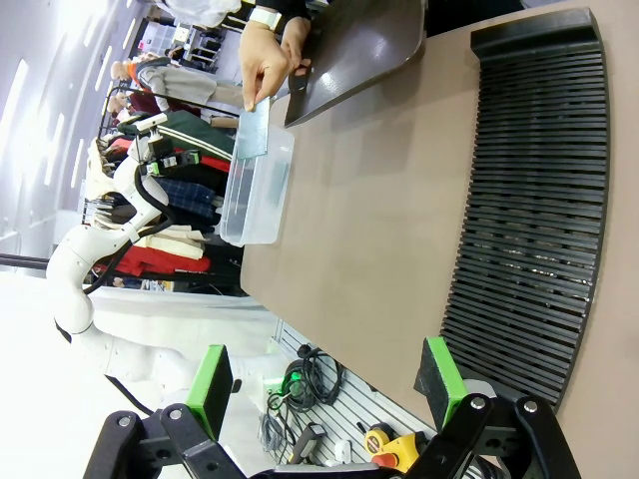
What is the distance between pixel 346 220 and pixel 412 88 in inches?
10.68

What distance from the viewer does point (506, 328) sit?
35.5 cm

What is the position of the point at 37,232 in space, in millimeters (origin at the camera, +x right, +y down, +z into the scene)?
(-3971, -214, 3961)

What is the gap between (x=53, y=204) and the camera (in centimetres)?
463.6

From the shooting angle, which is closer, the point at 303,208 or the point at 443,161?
the point at 443,161

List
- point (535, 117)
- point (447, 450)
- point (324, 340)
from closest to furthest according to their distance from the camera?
point (447, 450)
point (535, 117)
point (324, 340)

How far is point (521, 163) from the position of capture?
36.0 cm

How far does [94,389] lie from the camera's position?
144.9 centimetres

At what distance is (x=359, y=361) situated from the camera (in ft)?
1.951

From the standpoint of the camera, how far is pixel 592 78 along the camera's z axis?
27.8 cm

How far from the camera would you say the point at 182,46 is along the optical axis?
619.6 cm

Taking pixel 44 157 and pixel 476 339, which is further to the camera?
pixel 44 157

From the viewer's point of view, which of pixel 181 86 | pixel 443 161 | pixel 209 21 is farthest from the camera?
pixel 181 86

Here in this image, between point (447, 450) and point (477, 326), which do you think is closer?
point (447, 450)

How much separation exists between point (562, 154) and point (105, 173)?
2008 millimetres

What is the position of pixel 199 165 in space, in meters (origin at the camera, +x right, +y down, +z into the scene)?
(-0.669, -0.455, 1.889)

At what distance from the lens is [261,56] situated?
0.502 meters

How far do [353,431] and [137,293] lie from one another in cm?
184.7

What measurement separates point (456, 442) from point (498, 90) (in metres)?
0.444

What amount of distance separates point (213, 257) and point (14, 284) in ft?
4.308

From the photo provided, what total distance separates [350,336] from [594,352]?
422 mm

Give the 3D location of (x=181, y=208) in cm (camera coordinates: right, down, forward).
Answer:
(-79.2, -22.4, 194.9)

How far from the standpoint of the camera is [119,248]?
0.878 meters
